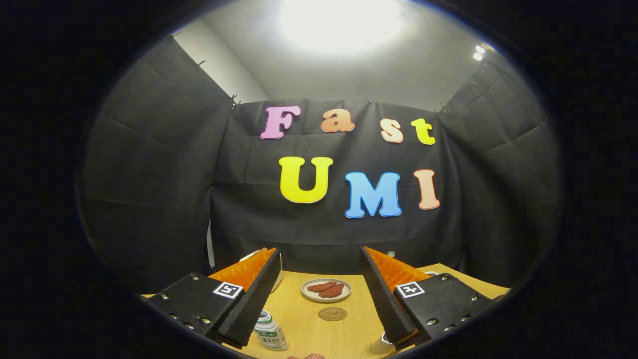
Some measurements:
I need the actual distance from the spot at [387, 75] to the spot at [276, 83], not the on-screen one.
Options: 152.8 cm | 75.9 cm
152.8 cm
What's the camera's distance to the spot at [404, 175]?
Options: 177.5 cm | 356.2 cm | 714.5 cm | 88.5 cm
88.5 cm
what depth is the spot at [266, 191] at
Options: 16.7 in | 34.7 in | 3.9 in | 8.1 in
34.7 in
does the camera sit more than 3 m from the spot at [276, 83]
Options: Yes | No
No
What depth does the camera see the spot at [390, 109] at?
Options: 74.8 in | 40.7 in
40.7 in
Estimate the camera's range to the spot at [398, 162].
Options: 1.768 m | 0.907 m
0.907 m
